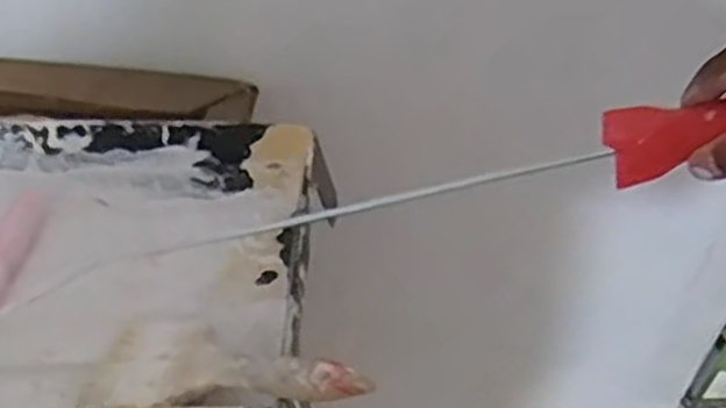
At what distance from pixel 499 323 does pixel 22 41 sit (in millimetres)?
685

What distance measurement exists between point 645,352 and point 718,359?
101mm

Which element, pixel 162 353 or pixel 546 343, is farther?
pixel 546 343

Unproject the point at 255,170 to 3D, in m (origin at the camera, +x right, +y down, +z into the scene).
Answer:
(-0.087, -0.027, 0.738)

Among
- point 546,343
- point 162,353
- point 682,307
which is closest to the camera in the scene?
point 162,353

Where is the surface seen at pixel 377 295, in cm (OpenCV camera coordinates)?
(2.0, 12.6, 125.1)

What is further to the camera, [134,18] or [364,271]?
[364,271]

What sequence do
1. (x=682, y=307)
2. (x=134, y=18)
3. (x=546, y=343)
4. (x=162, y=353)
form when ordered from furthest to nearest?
(x=546, y=343) > (x=682, y=307) > (x=134, y=18) > (x=162, y=353)

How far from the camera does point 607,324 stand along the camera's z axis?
3.704ft

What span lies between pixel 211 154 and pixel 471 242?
47.3 centimetres

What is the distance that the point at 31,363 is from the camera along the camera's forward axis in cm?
59.7

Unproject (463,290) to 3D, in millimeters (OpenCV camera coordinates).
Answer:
(130, 112, 1183)

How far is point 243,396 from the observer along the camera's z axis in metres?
0.521

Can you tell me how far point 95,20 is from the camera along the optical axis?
2.633 feet

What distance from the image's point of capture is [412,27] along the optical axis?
2.681 ft

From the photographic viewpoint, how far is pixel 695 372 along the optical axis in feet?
3.839

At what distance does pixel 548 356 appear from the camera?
1.210 m

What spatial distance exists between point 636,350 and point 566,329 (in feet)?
0.293

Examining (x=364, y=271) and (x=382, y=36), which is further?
(x=364, y=271)

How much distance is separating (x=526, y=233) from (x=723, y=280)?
0.220 meters

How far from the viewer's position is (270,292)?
0.619 meters

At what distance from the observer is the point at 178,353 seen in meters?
0.547

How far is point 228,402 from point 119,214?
0.789ft
